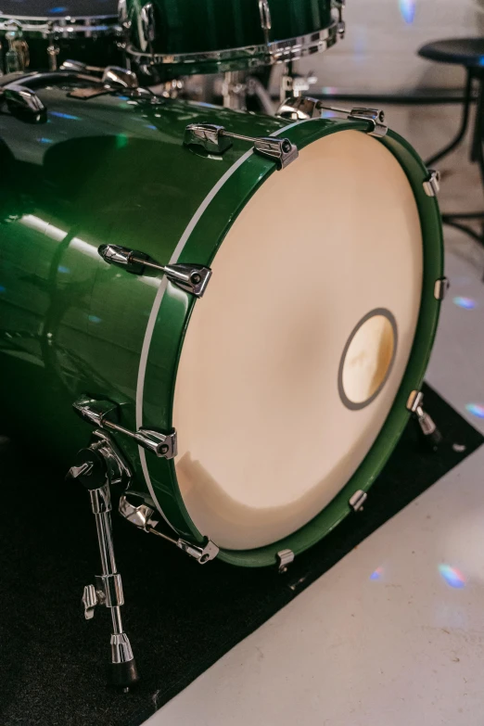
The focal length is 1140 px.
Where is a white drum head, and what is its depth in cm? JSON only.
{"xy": [299, 342], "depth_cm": 139.2}
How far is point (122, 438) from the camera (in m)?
1.275
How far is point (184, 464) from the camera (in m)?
1.296
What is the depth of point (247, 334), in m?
1.310
